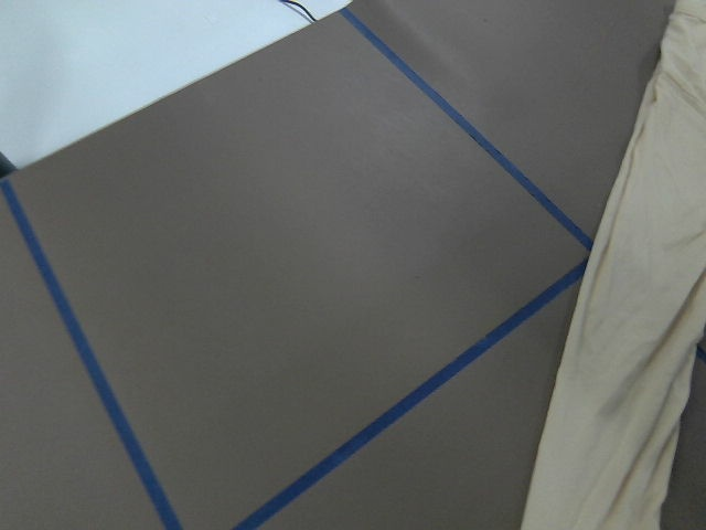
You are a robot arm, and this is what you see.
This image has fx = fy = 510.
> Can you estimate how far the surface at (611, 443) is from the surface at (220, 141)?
~43.8 centimeters.
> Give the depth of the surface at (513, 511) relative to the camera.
~37.1 centimeters.
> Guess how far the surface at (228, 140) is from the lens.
~51.5 centimeters.
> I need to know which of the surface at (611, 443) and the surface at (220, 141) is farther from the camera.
The surface at (220, 141).
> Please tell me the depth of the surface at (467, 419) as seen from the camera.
~39.9 centimeters.
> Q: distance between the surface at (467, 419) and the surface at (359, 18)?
~45.2 centimeters.
